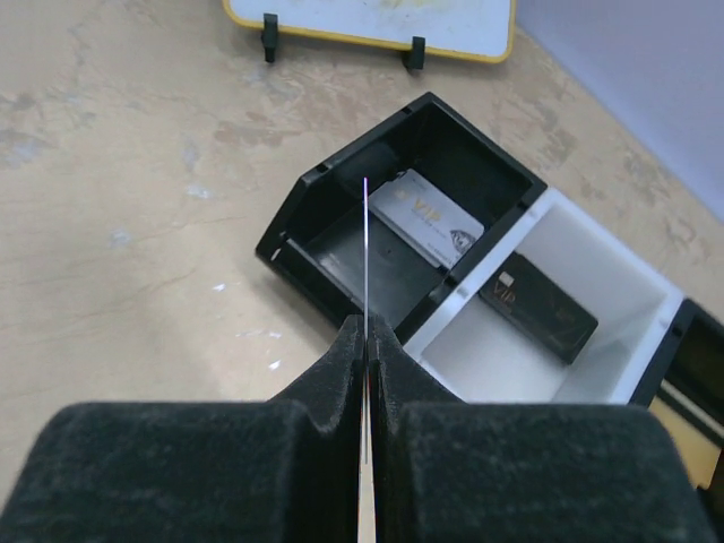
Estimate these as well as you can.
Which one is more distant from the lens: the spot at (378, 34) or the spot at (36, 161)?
The spot at (378, 34).
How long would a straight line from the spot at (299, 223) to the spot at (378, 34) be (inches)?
9.8 inches.
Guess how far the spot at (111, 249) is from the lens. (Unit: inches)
12.6 inches.
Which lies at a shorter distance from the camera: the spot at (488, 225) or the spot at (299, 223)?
The spot at (299, 223).
